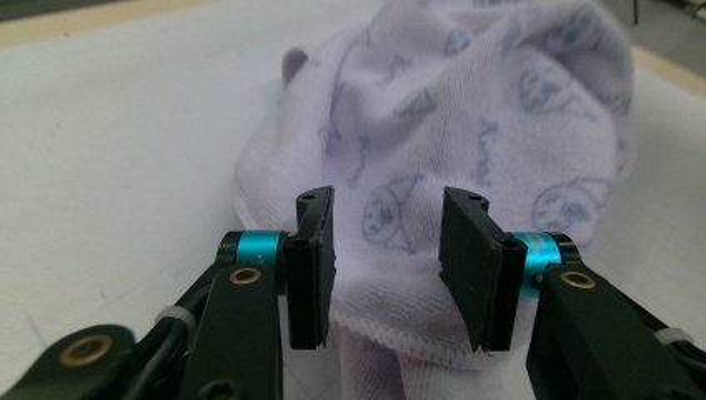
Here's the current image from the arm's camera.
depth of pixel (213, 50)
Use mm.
It's about 262 mm away.
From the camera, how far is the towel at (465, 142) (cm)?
Estimated at 17.2 cm.
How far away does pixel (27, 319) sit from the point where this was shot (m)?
Looks like 0.136 m.
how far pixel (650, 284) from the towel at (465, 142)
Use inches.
Straight line: 5.0 in.
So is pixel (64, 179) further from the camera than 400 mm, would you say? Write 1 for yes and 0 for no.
0
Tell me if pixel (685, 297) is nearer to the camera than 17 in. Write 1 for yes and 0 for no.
1
